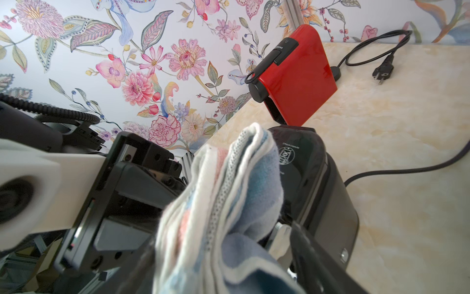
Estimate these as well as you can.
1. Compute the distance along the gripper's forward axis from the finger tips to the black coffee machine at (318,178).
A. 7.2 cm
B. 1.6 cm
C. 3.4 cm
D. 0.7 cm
A. 7.2 cm
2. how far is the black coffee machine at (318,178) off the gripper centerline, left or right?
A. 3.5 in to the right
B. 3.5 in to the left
A. 3.5 in to the right
